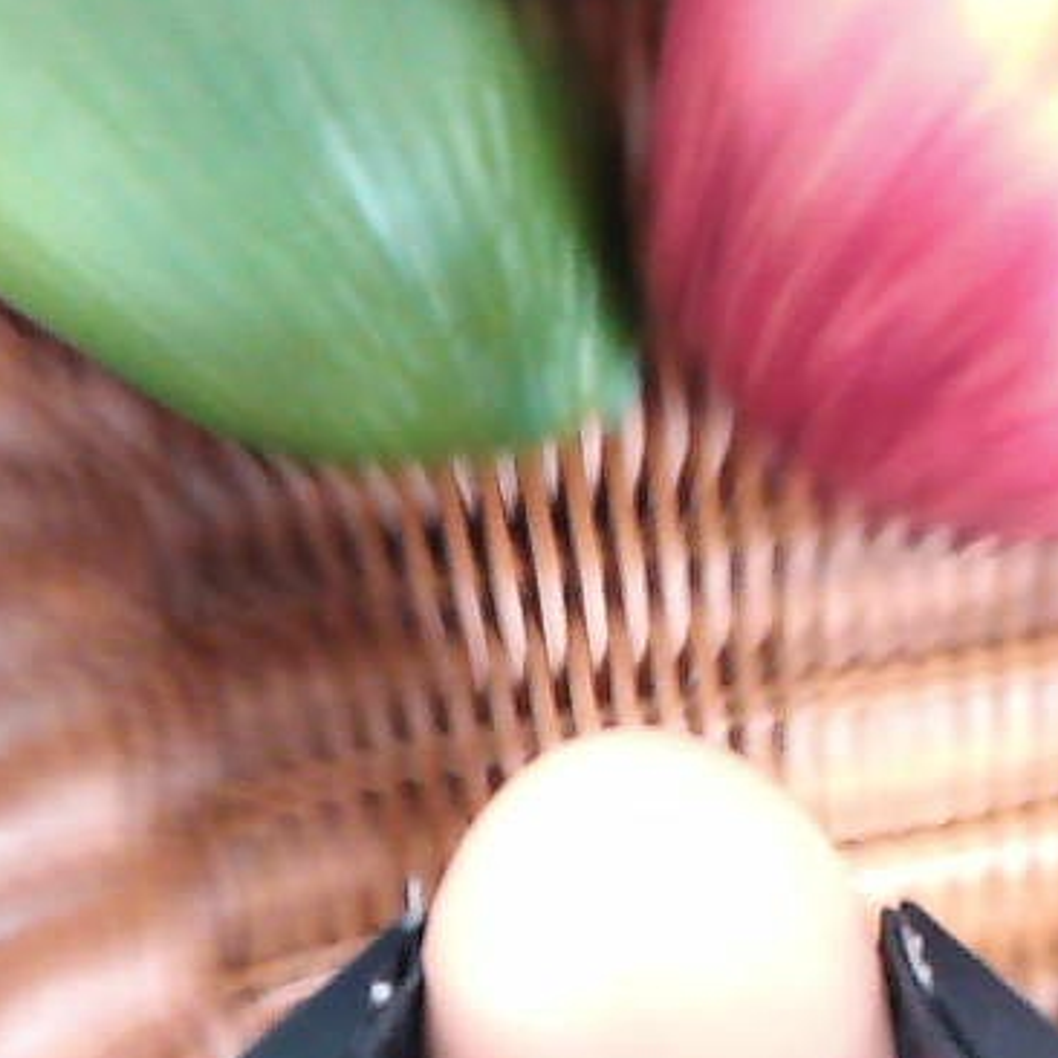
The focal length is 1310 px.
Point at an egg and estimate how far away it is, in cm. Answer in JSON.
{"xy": [663, 1056], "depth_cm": 10.0}
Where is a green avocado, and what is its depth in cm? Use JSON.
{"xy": [290, 177], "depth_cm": 11.2}
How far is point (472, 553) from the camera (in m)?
0.17
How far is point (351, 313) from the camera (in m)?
0.12
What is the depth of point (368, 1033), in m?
0.10
